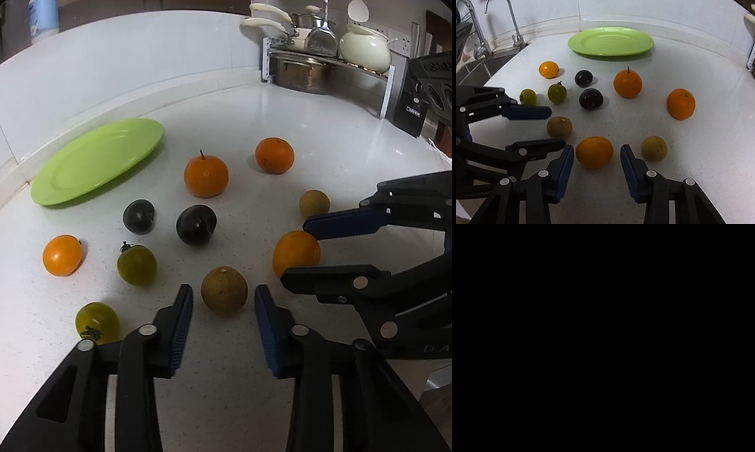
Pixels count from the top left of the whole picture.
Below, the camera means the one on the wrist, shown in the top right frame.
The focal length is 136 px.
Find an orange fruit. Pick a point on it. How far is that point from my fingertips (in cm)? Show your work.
Where the fingertips would meet: at (598, 148), depth: about 12.9 cm
Orange fruit: at (594, 151), depth: about 11.1 cm
Ahead = object depth - fingertip depth = 11.1 - 12.9 = -1.8 cm
Right of the fingertips: about -0.4 cm
Down from the fingertips: about -0.3 cm
Total distance = sqrt(ahead^2 + right^2 + down^2) = sqrt((-1.8)^2 + (-0.4)^2 + (-0.3)^2) = 1.9 cm
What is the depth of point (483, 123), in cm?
17.9
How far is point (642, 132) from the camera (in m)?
0.15
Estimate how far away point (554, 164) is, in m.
0.09
